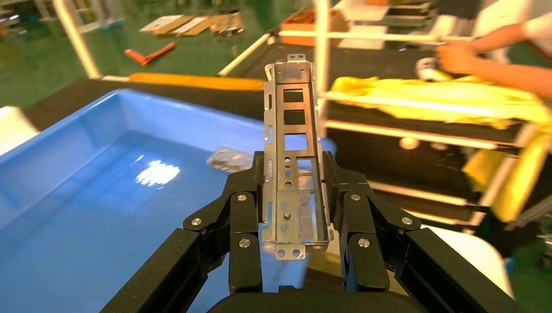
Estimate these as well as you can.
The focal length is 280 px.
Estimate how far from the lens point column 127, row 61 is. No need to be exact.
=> That's 3.84 meters.
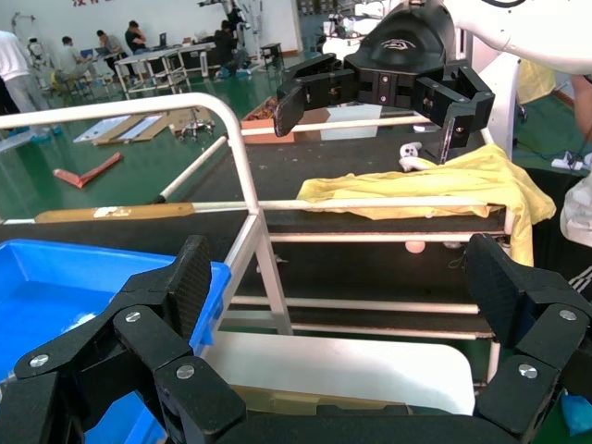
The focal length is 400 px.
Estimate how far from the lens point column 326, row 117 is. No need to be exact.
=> That's 2.04 meters.
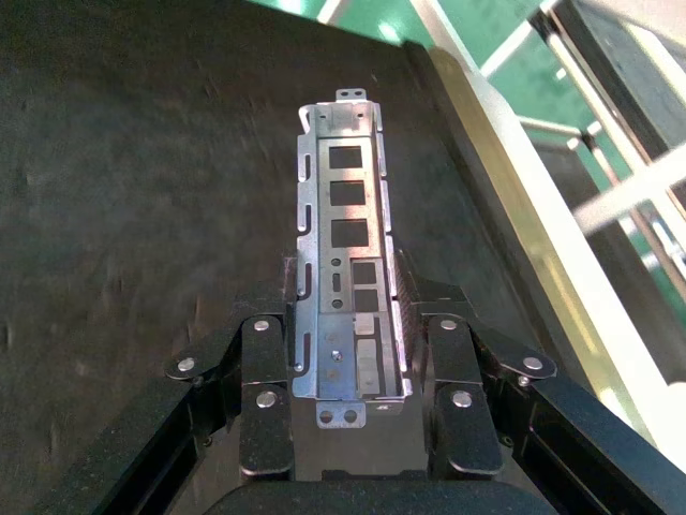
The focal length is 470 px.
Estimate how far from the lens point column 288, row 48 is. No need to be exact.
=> That's 0.29 meters.
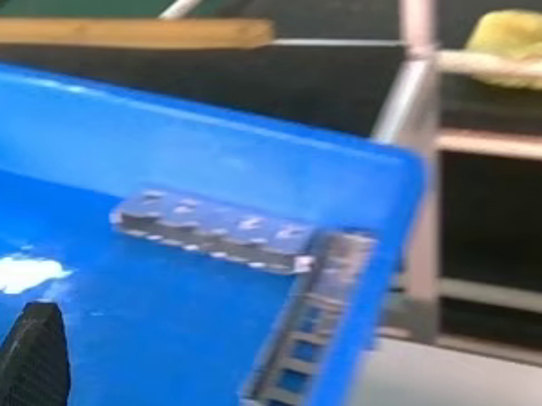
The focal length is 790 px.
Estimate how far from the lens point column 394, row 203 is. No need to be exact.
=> That's 0.39 meters.
